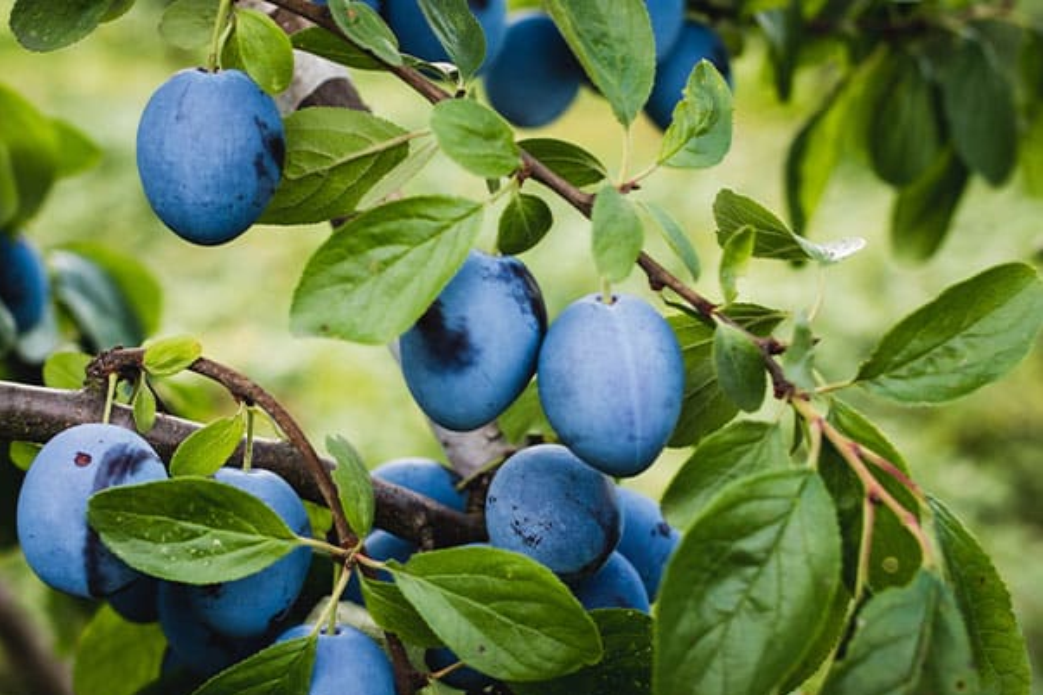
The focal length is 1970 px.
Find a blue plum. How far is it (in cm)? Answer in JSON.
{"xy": [611, 382], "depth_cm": 44.3}
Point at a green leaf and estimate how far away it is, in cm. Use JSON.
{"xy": [741, 604], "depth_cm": 41.1}
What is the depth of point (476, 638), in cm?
45.3
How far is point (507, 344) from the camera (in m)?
0.46
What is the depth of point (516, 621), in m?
0.45
